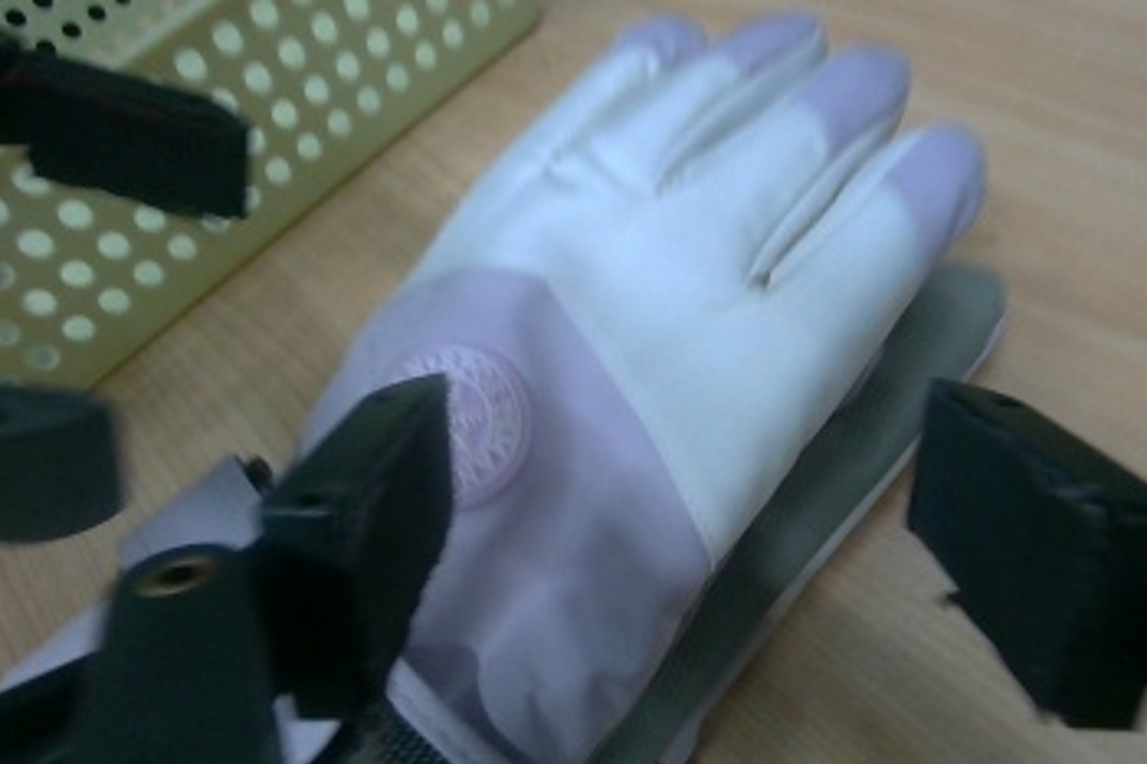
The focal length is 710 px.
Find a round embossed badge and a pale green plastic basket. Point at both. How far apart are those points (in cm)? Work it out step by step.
Round embossed badge: at (489, 408), depth ~ 12.1 cm
Pale green plastic basket: at (329, 70), depth ~ 26.0 cm
Offset across the image ~ 14.7 cm
Depth offset = 26.0 - 12.1 = 13.9 cm
Distance = sqrt(offset across the image**2 + depth offset**2) = sqrt(14.7**2 + 13.9**2) = 20.2 cm
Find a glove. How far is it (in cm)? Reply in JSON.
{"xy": [653, 296], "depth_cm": 13.0}
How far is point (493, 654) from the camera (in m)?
0.111
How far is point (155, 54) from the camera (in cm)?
21.9
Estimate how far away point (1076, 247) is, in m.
0.192
